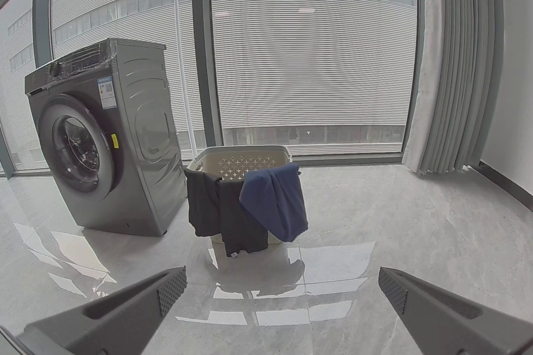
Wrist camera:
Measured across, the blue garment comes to 19.8 cm.
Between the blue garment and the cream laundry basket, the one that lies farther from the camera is the cream laundry basket.
